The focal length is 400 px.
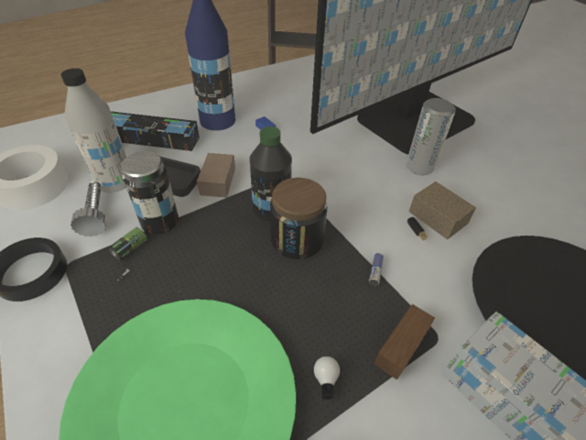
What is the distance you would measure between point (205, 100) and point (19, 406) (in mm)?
572

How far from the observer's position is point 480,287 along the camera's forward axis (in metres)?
0.570

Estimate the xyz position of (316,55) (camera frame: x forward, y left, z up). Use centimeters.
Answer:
(59.5, -3.4, 24.2)

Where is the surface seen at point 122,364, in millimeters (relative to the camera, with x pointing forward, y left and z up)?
(485, 205, -173)

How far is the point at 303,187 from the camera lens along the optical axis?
573mm

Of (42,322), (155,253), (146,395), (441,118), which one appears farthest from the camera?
(441,118)

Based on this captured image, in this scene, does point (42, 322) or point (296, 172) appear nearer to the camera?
point (42, 322)

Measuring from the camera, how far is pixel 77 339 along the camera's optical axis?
0.519 meters

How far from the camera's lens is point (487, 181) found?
2.454 feet

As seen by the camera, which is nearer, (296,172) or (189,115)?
(296,172)

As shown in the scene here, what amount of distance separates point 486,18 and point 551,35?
0.591 m

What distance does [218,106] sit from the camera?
0.800 metres

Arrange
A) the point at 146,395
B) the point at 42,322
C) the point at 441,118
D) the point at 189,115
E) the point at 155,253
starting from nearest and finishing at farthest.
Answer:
the point at 146,395 → the point at 42,322 → the point at 155,253 → the point at 441,118 → the point at 189,115

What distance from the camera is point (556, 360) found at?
1.429 ft

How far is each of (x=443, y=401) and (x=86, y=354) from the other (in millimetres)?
439

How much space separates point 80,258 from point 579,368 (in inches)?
27.15

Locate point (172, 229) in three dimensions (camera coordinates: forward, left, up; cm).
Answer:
(64.6, 19.3, -1.5)

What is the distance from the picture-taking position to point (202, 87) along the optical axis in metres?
0.770

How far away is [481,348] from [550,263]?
0.859 ft

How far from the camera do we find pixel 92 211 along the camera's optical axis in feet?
2.012

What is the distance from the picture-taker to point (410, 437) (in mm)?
449

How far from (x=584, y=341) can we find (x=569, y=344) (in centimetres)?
2.2

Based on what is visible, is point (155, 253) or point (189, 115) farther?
point (189, 115)
